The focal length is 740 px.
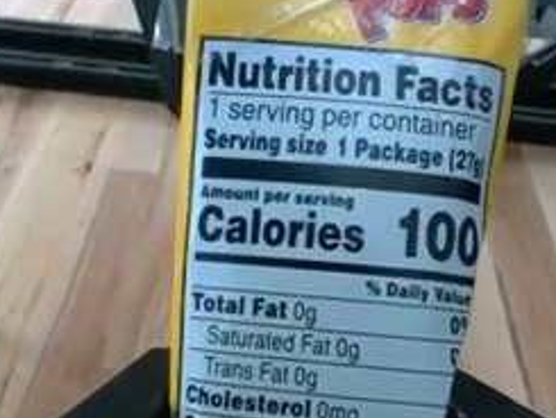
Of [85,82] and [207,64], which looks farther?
[85,82]

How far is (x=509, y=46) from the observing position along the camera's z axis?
9.0 centimetres

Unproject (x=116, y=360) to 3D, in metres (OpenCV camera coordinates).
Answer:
(-0.085, 0.079, 0.376)

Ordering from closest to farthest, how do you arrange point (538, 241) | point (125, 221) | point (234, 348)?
point (234, 348)
point (125, 221)
point (538, 241)

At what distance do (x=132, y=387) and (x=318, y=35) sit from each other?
0.156 feet

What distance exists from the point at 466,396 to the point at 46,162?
1.490 ft

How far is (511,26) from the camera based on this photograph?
0.09 m

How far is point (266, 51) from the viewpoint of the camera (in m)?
0.09

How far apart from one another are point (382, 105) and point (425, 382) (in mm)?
33

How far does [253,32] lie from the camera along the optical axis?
0.09m

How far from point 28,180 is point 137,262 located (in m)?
0.11

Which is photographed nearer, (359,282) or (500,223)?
(359,282)

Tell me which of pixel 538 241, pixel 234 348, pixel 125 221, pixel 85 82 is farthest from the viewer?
pixel 85 82

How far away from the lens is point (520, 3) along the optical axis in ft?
0.30

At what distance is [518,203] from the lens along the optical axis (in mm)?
522

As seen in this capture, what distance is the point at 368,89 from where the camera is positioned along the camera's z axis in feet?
0.29

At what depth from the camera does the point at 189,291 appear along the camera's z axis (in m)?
0.09

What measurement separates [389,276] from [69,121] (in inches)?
19.22

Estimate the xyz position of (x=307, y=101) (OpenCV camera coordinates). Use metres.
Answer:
(0.003, -0.013, 0.088)

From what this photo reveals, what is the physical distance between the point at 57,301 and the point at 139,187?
0.370ft

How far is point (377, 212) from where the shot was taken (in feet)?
0.28

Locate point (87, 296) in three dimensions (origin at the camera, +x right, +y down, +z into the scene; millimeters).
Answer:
(-108, 50, 408)

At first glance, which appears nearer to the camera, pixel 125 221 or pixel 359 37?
pixel 359 37
